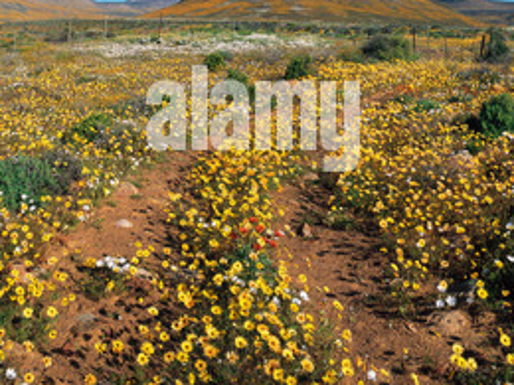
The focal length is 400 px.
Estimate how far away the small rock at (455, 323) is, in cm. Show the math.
Endpoints: (435, 323), (471, 323)
Physical span ≈ 30.1 cm
Span in pixels = 471 - 435 = 36 px
Distance = focal length × physical span / span in pixels = 400 × 30.1 / 36 = 334.4 cm
